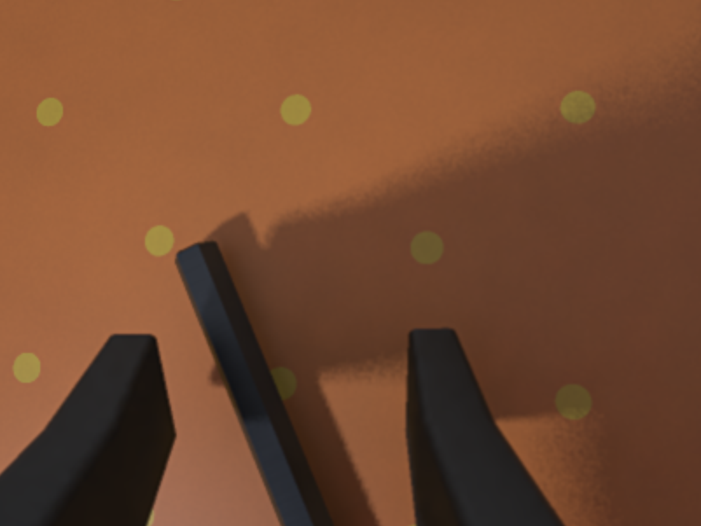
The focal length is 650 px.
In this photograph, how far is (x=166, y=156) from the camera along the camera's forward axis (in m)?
0.114

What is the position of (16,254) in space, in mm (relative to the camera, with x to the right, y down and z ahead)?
(-60, -2, 117)

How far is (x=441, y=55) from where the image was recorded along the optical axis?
107 millimetres

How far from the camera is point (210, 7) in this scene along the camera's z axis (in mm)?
115

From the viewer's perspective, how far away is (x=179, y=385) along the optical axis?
10.9 cm

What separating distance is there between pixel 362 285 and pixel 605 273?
1.49 inches

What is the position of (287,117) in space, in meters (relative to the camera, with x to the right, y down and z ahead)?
(-0.011, -0.025, 0.111)

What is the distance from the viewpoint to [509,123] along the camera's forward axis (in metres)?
0.104

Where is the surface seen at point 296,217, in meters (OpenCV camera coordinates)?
(-0.009, -0.008, 0.109)

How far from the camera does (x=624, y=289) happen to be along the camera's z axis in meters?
0.099

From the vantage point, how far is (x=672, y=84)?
10.0cm

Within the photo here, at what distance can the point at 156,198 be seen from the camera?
0.113m

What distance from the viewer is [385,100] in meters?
0.108
